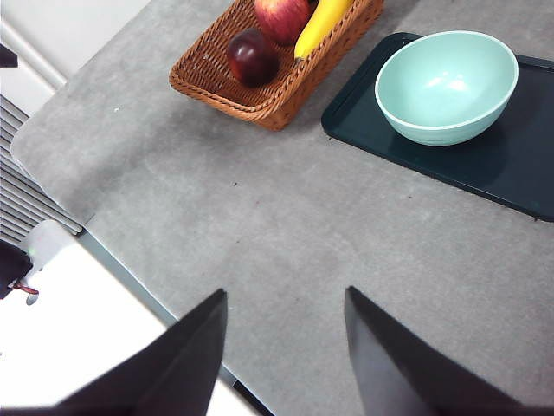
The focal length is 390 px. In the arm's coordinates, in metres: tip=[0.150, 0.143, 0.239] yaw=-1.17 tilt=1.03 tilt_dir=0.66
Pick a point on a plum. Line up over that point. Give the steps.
Plum: pixel (252, 54)
Where the gripper would land: (397, 403)
Offset right in the picture ≈ -0.102 m
Offset up in the picture ≈ 0.381 m
Picture right, in the arm's axes = (cos(yaw), sin(yaw)) = (cos(-1.17), sin(-1.17)) = (0.390, -0.921)
Picture up, in the arm's axes = (-sin(yaw), cos(yaw)) = (0.921, 0.390)
Move = offset right × picture right + offset up × picture up = -0.102 × (0.390, -0.921) + 0.381 × (0.921, 0.390) = (0.311, 0.243) m
New position = tip + move = (0.150, 0.143) + (0.311, 0.243) = (0.461, 0.386) m
Distance to move = √(0.311² + 0.243²) = 0.395 m
Lined up to begin with (within 0.02 m)? 0.395 ≥ 0.02, so no
